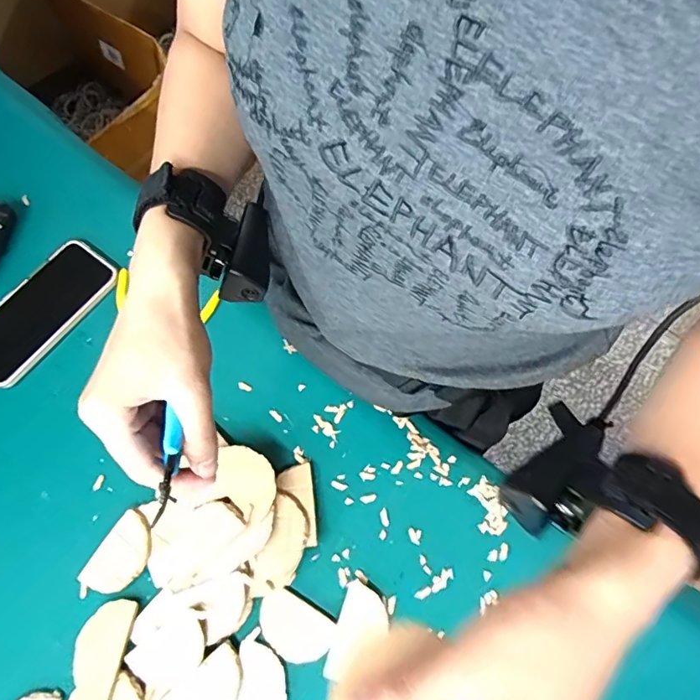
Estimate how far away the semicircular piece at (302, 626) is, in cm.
41.5
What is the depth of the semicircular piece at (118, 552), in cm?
43.9
